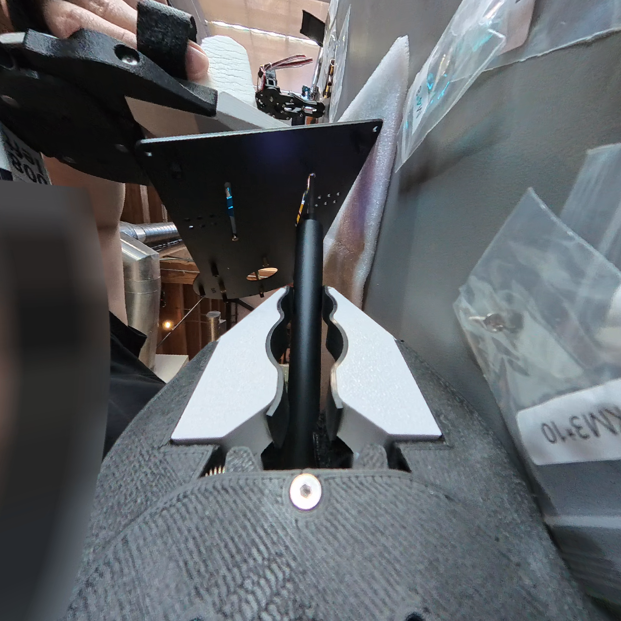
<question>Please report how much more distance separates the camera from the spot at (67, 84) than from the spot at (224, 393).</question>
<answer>40 mm</answer>
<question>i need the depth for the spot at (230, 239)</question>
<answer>217 mm</answer>
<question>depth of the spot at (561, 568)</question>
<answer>44 mm</answer>
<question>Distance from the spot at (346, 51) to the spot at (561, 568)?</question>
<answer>387 mm</answer>
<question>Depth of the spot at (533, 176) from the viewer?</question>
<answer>61 mm</answer>
